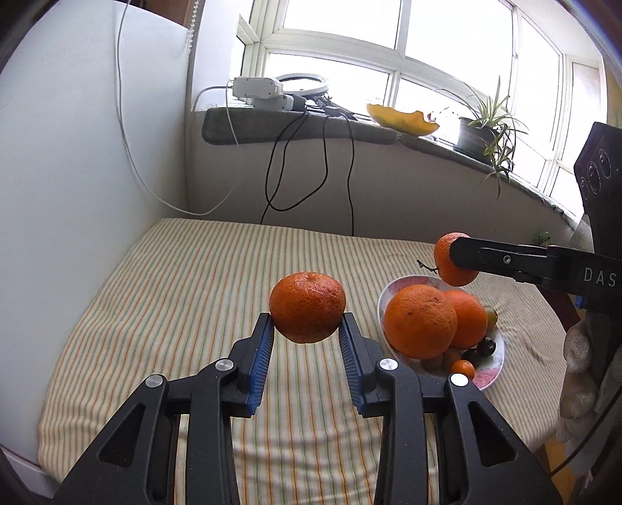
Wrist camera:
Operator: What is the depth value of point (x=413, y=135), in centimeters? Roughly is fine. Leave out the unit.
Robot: 47
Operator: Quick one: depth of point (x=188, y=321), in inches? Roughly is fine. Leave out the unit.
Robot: 9
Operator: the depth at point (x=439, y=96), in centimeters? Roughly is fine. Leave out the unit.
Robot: 97
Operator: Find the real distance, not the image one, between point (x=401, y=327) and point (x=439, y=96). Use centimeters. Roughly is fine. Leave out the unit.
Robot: 142
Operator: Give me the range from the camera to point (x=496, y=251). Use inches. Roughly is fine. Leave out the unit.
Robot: 4
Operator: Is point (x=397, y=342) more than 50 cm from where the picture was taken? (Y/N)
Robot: N.
